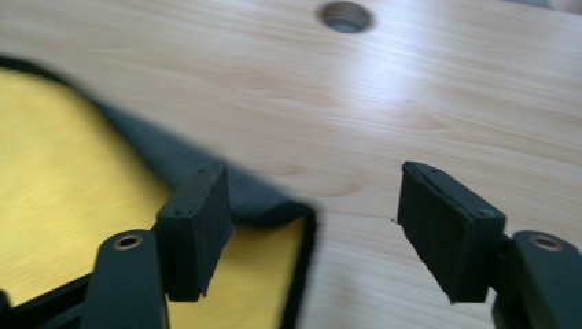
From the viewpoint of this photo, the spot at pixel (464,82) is 0.22 m away.
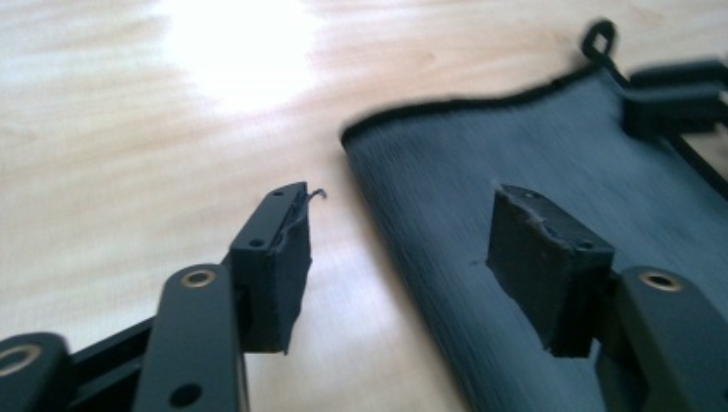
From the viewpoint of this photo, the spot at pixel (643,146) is 0.20 m away.
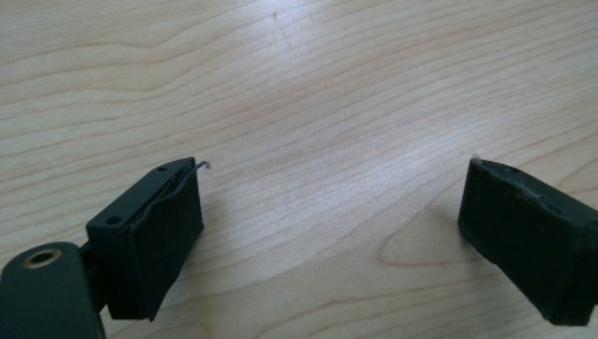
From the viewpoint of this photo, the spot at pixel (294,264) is 0.10 m away.
